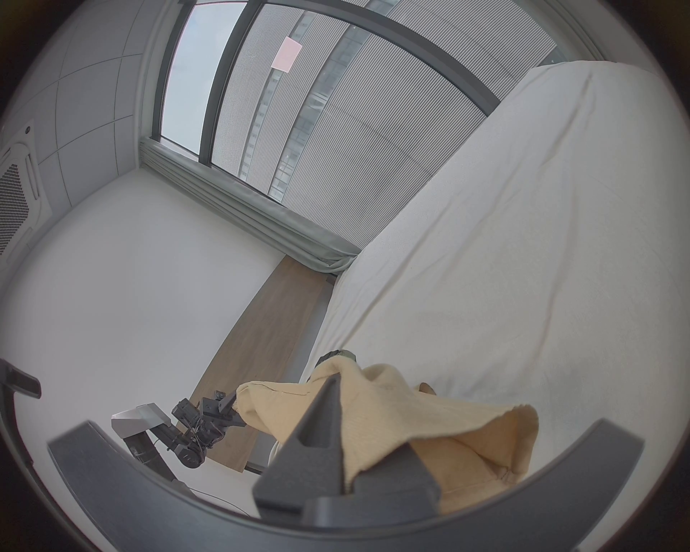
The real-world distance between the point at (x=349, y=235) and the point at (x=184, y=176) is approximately 60 inches.
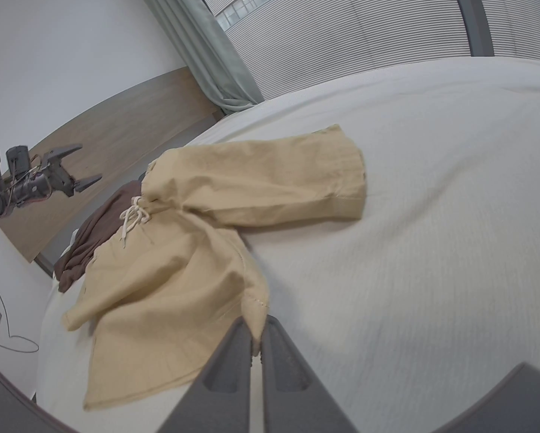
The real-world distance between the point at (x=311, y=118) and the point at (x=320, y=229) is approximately 13 inches.
